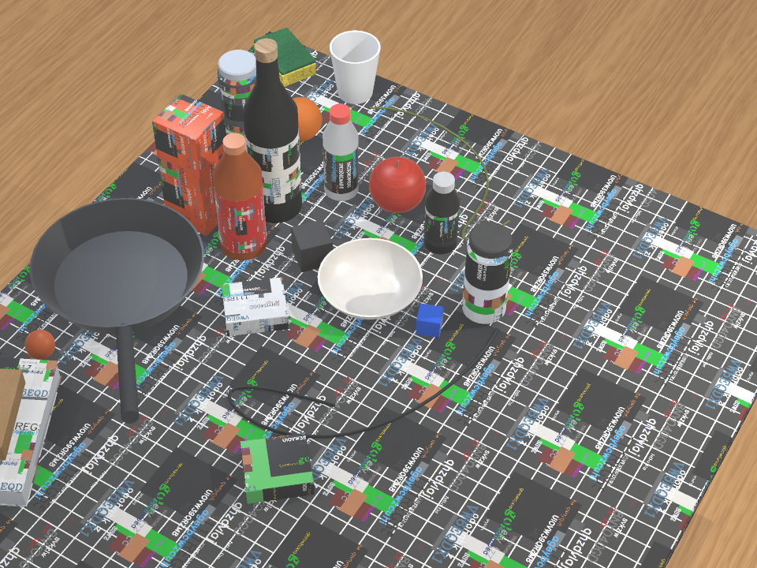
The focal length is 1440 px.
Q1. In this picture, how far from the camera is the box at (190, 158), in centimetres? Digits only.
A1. 198

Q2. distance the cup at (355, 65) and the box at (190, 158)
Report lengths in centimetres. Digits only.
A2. 35

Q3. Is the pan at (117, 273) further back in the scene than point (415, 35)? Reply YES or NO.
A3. NO

